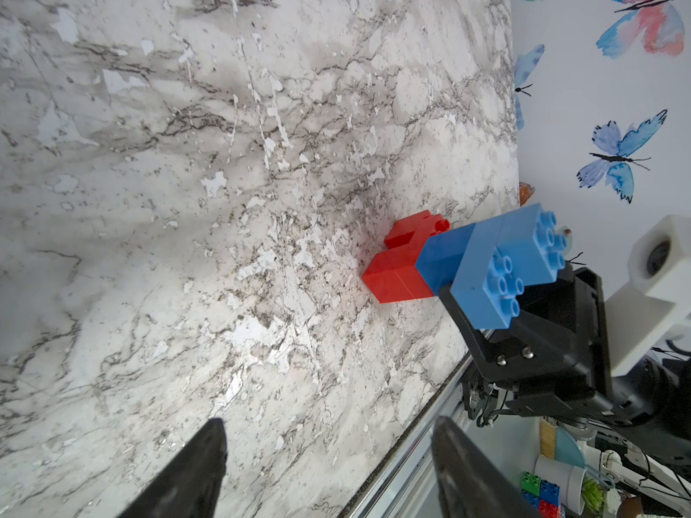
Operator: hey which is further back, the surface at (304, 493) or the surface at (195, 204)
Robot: the surface at (304, 493)
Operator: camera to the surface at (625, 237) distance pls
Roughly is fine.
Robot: approximately 63 centimeters
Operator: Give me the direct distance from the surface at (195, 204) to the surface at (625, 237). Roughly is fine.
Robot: approximately 80 centimeters
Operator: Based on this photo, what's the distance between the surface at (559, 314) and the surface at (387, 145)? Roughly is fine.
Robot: approximately 19 centimeters
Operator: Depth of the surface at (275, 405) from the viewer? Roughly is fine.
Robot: approximately 20 centimeters
